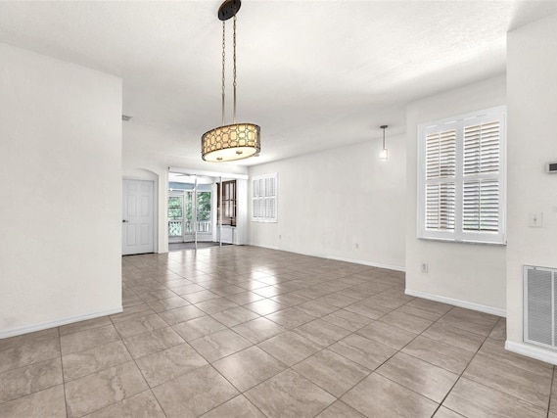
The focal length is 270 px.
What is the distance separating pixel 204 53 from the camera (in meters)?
2.67

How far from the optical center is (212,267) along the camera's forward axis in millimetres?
5703

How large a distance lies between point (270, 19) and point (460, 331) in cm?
346

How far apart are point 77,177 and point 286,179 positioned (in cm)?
571

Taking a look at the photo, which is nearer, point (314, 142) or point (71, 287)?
point (71, 287)

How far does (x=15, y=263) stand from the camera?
2.55 metres

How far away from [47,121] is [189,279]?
3020 mm

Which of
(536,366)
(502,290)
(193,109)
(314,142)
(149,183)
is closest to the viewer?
(536,366)

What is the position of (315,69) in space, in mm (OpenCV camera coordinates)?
(414, -1559, 3029)

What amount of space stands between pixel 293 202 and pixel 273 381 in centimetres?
609

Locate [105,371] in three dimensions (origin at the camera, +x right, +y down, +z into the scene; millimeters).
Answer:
(-1316, 1232, 2021)

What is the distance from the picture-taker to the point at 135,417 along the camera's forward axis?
1.57m

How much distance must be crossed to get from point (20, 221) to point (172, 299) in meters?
1.89

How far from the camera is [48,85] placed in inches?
108

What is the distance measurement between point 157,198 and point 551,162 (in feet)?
25.4

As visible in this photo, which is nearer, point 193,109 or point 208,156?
point 208,156

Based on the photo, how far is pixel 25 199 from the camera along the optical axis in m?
2.61

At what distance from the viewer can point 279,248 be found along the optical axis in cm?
828

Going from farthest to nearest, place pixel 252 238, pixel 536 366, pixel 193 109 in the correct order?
pixel 252 238, pixel 193 109, pixel 536 366

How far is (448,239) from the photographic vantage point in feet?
11.7

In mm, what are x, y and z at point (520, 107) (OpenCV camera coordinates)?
(2130, -899, 2414)

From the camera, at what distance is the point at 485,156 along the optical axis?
327 cm

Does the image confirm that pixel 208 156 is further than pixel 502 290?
No
